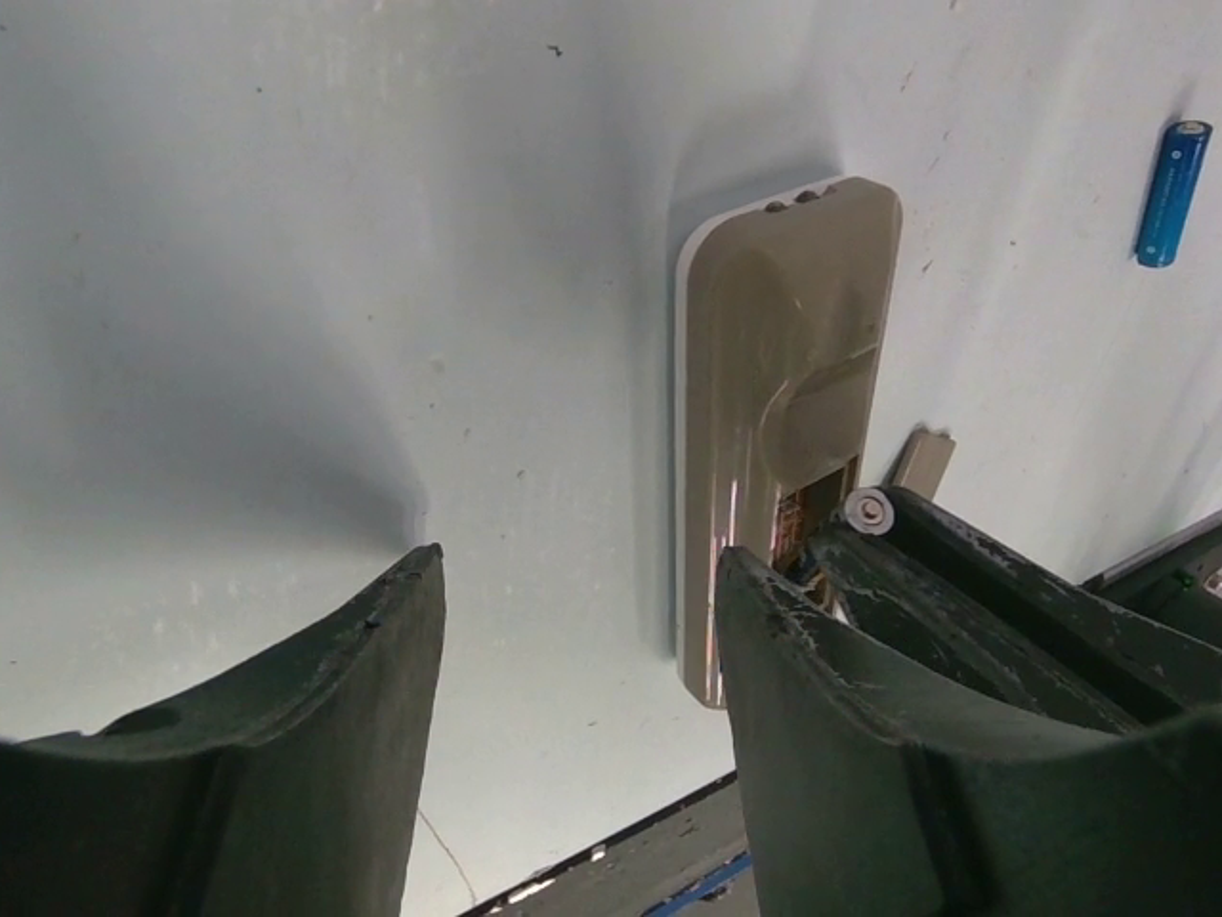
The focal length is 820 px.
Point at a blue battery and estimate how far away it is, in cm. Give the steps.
Location: (1180, 153)
Opposite edges: (1149, 267), (1190, 122)
Size in the image = √((1190 − 1149)² + (267 − 122)²) = 151 px
Physical size ≈ 4.3 cm
Depth = focal length × physical size / size in the image = 820 × 4.3 / 151 = 23.4 cm
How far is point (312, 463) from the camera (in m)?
0.131
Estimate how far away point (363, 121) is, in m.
0.110
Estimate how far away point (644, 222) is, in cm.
14.4
